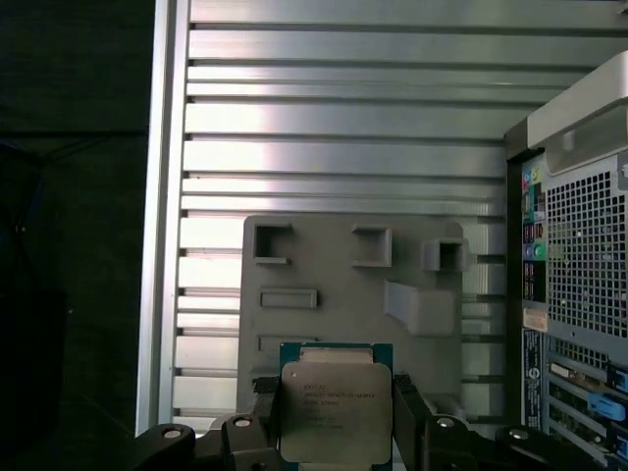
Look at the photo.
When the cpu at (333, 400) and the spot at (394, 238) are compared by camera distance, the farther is the spot at (394, 238).
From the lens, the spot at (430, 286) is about 38.4 centimeters away.
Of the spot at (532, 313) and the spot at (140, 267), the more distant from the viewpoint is the spot at (140, 267).
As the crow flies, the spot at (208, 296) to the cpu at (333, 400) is 27.0 centimeters.
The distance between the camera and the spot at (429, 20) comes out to 40.8 centimeters.
